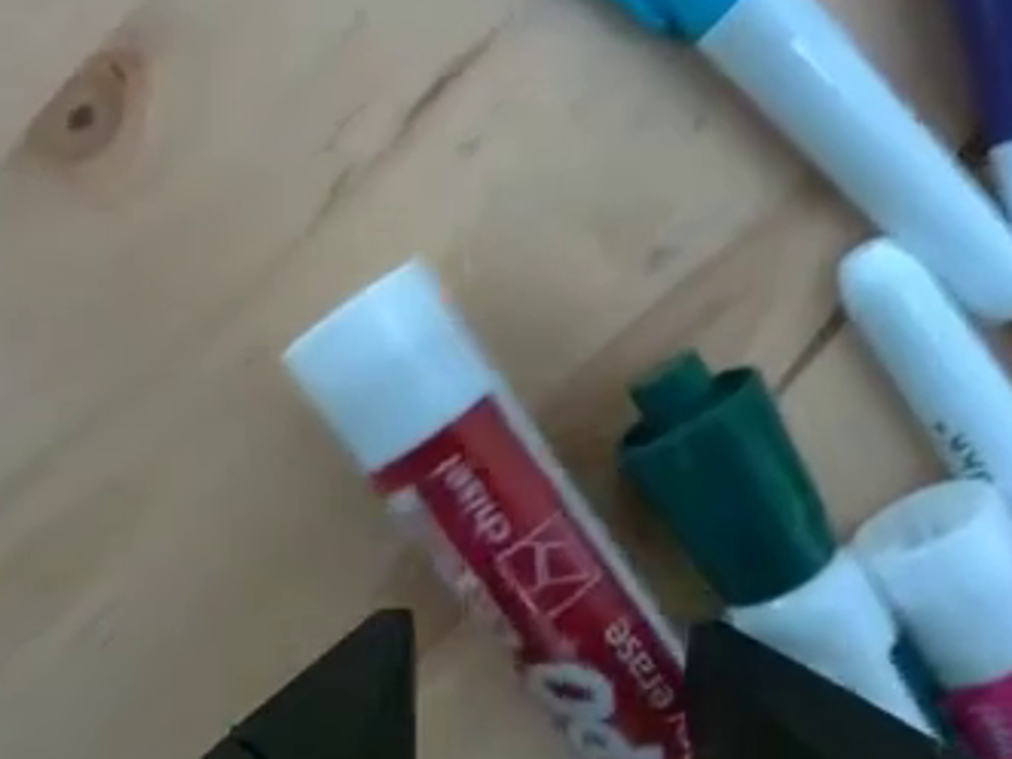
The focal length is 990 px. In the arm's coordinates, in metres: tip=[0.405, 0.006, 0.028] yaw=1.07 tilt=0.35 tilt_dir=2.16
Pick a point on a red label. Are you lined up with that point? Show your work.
Red label: pixel (496, 512)
Spot straight below the gripper: (565, 662)
Offset right in the picture ~ -0.010 m
Offset up in the picture ~ 0.018 m
Picture right, in the arm's axes = (cos(yaw), sin(yaw)) = (cos(1.07), sin(1.07)) = (0.480, 0.877)
Picture up, in the arm's axes = (-sin(yaw), cos(yaw)) = (-0.877, 0.480)
Move = offset right * picture right + offset up * picture up = -0.010 * (0.480, 0.877) + 0.018 * (-0.877, 0.480) = (-0.021, 0.000) m
New position = tip + move = (0.405, 0.006) + (-0.021, 0.000) = (0.384, 0.006) m
Length of the move = sqrt((-0.021)**2 + 0.000**2) = 0.021 m
Lined up (within 0.02 m)? 0.021 >= 0.02, so no
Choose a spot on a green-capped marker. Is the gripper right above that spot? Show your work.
Green-capped marker: pixel (729, 482)
Spot straight below the gripper: (565, 662)
Offset right in the picture ~ 0.015 m
Offset up in the picture ~ 0.021 m
Picture right, in the arm's axes = (cos(yaw), sin(yaw)) = (cos(1.07), sin(1.07)) = (0.480, 0.877)
Picture up, in the arm's axes = (-sin(yaw), cos(yaw)) = (-0.877, 0.480)
Move = offset right * picture right + offset up * picture up = 0.015 * (0.480, 0.877) + 0.021 * (-0.877, 0.480) = (-0.011, 0.023) m
New position = tip + move = (0.405, 0.006) + (-0.011, 0.023) = (0.394, 0.029) m
Length of the move = sqrt((-0.011)**2 + 0.023**2) = 0.025 m
Lined up (within 0.02 m)? 0.025 >= 0.02, so no
